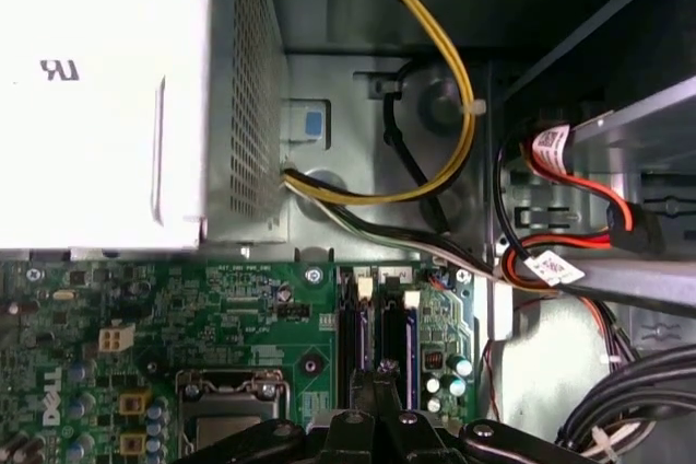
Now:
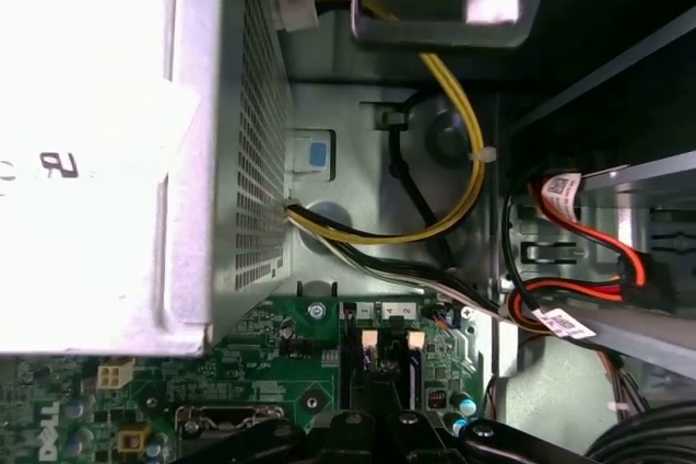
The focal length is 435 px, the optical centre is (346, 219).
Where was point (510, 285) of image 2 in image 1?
[504, 247]
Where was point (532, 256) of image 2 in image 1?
[526, 221]
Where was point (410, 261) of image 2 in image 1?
[405, 227]
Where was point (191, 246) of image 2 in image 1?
[187, 145]
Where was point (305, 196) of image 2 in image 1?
[301, 164]
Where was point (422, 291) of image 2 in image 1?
[418, 256]
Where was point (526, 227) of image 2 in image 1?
[519, 192]
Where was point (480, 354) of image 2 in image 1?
[475, 318]
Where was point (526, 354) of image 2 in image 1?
[521, 319]
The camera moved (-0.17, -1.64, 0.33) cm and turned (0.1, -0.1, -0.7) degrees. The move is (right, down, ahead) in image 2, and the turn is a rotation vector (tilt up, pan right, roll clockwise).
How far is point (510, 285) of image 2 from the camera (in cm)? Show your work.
In image 1: (504, 247)
Lens distortion: small
Without the rotation = (504, 247) rotated by (-0.1, 0.1, 0.7) degrees = (505, 250)
Shift in y = 250 - 285 = -35 px
Pixels from centre = 250 - 219 = 31 px
Depth = (focal length * move down - pixels from centre * move ahead) / shift = (435 * (-1.64) - 31 * 0.33) / (-35) = (-713.4 - 10.23) / (-35) = -723.63 / (-35) = 20.7 cm
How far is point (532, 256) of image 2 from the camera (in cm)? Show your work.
In image 1: (526, 221)
Lens distortion: small
Without the rotation = (526, 221) rotated by (-0.1, 0.1, 0.7) degrees = (527, 224)
Shift in y = 224 - 256 = -32 px
Pixels from centre = 224 - 219 = 5 px
Depth = (focal length * move down - pixels from centre * move ahead) / shift = (435 * (-1.64) - 5 * 0.33) / (-32) = (-713.4 - 1.65) / (-32) = -715.05 / (-32) = 22.3 cm
